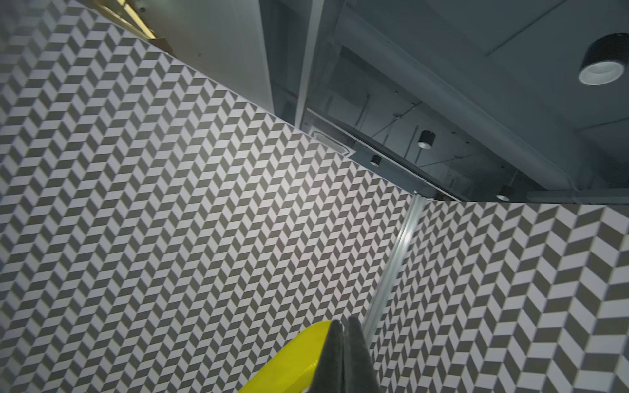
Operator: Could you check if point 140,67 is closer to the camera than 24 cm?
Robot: No
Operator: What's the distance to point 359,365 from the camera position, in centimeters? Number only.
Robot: 5.8
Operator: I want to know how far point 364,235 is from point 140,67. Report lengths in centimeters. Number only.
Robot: 67.0
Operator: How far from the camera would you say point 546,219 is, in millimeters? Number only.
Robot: 360
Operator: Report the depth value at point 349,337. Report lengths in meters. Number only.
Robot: 0.069
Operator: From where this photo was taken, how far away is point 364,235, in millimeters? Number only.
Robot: 641
